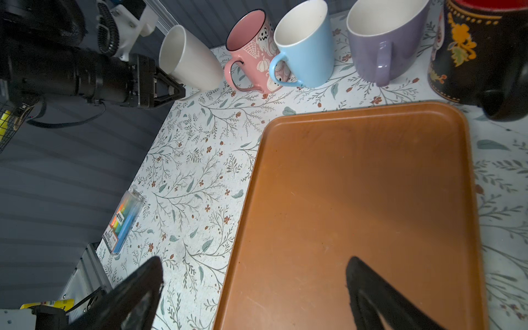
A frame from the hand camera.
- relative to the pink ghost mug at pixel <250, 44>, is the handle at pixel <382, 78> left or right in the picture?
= right
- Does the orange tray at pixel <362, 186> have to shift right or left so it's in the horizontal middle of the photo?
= left
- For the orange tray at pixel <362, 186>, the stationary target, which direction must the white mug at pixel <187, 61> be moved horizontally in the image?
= right
